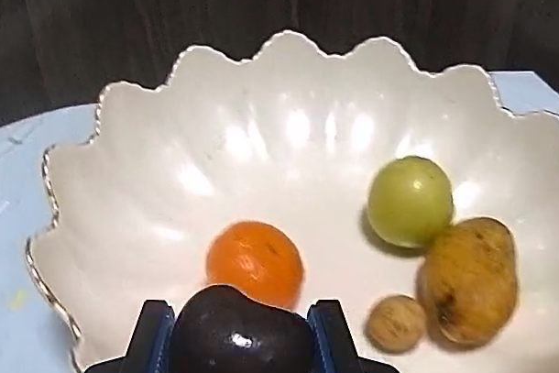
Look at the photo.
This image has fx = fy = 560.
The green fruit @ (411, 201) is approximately 45 millimeters in width.
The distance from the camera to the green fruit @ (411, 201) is 273 millimeters.
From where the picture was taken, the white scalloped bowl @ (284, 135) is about 350 millimeters away.
